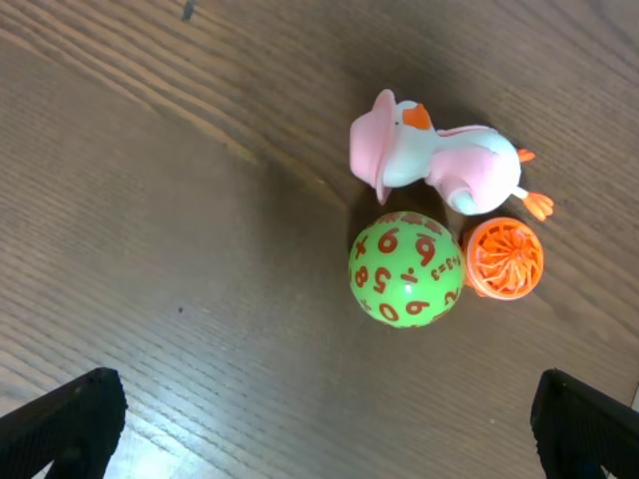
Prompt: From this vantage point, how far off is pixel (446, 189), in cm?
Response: 25.3 centimetres

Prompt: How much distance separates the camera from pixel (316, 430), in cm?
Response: 26.8 centimetres

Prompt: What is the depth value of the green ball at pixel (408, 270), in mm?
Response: 220 millimetres

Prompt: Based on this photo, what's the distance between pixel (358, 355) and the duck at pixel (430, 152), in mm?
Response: 134 millimetres

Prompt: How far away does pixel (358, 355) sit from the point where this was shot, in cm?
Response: 27.7 centimetres

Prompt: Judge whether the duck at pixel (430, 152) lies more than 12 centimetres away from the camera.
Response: yes

